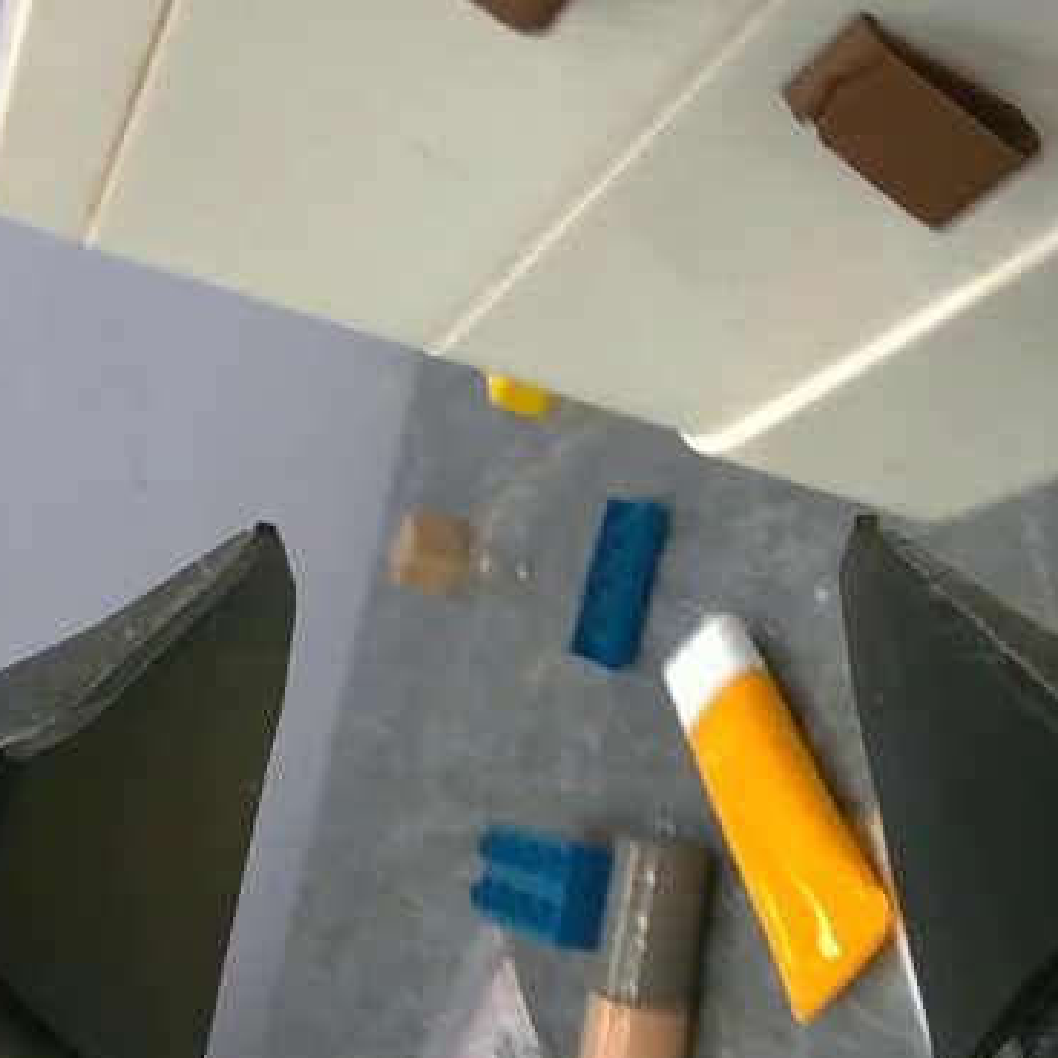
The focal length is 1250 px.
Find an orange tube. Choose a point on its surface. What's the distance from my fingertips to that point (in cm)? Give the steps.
Where the fingertips would meet: pixel (564, 555), depth ≈ 15.0 cm
Orange tube: pixel (815, 892), depth ≈ 32.4 cm
Forward = object depth - fingertip depth = 32.4 - 15.0 = 17.4 cm
Right of the fingertips ≈ 6.4 cm
Down from the fingertips ≈ 10.8 cm
Straight-line distance = √(forward² + right² + down²) = √(17.4² + 6.4² + 10.8²) = 21.5 cm
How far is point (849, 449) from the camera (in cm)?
30.6
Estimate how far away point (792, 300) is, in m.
0.251
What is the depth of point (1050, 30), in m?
0.184
